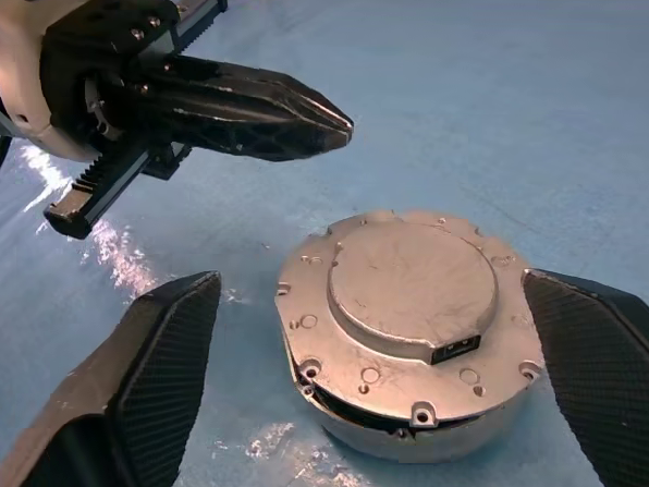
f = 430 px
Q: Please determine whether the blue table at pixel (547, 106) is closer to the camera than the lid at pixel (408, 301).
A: No.
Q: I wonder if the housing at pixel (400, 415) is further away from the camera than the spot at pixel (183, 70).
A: No.
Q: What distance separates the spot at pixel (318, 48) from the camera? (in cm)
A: 46 cm.
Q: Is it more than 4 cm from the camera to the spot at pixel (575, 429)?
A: Yes.
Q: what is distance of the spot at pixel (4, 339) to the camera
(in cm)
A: 25 cm.
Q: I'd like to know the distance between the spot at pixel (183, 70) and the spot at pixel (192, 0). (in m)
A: 0.05 m.
